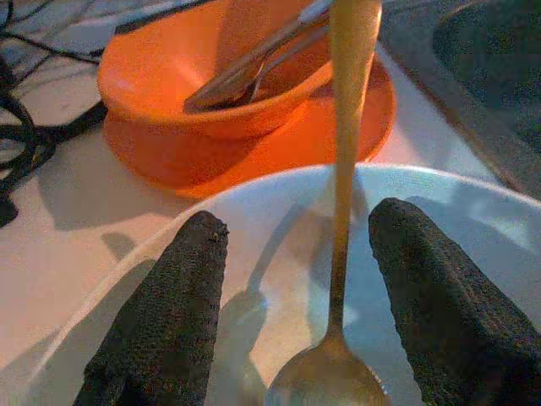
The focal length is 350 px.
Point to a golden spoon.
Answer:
(347, 169)

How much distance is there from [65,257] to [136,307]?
0.193 metres

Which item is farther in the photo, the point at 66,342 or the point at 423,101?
the point at 423,101

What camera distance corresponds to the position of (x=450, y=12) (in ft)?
1.179

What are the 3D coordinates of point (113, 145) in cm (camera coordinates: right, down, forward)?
(-12.2, -4.6, 26.0)

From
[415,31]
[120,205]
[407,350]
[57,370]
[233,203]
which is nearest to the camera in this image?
[407,350]

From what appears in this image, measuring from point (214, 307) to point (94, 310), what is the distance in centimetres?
4.9

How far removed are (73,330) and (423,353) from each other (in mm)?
97

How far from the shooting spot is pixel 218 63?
294mm

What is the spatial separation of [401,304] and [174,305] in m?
0.053

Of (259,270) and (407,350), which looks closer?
(407,350)

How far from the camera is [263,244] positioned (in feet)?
0.455

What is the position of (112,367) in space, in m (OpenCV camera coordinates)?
(-0.027, 0.027, 0.057)

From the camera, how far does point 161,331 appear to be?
0.062m

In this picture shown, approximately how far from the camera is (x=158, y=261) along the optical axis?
7.8 centimetres

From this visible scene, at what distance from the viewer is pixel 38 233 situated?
241 mm

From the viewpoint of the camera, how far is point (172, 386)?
6.1cm

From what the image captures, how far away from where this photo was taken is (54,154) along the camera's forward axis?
297 mm
